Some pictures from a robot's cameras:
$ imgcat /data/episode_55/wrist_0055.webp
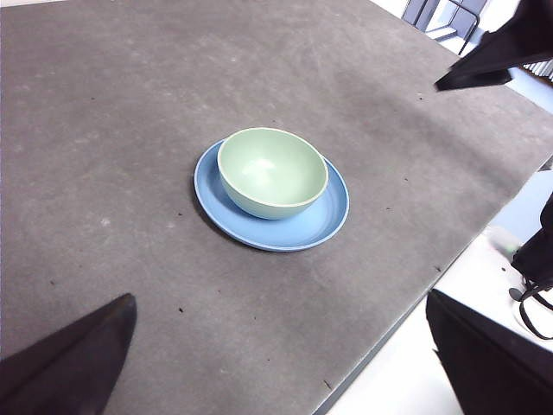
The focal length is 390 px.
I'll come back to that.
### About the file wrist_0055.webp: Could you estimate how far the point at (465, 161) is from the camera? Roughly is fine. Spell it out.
twenty-seven inches

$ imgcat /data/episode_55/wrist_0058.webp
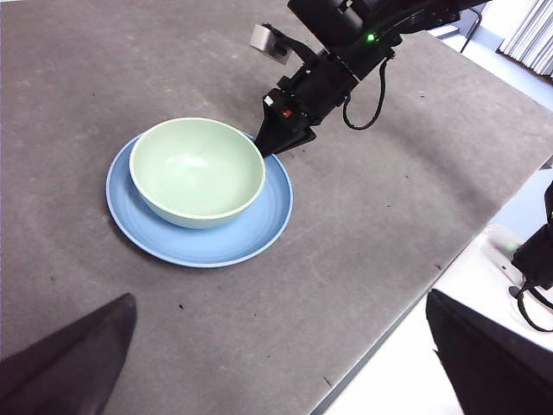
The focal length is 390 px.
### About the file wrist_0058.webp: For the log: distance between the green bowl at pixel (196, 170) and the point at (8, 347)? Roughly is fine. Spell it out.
ten inches

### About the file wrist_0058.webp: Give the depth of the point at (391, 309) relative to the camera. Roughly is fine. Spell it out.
seventeen inches

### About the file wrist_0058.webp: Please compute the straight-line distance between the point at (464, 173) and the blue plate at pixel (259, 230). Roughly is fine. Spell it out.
fifteen inches

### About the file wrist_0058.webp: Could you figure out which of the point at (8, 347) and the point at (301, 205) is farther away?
the point at (301, 205)

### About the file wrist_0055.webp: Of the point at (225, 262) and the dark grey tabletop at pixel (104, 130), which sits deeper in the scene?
the dark grey tabletop at pixel (104, 130)

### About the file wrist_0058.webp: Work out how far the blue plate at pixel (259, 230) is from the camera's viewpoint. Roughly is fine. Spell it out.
eighteen inches

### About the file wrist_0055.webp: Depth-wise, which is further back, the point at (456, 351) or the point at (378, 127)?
the point at (378, 127)

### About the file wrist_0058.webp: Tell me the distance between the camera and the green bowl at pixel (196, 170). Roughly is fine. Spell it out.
nineteen inches

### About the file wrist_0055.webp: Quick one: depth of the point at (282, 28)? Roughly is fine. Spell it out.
thirty-four inches

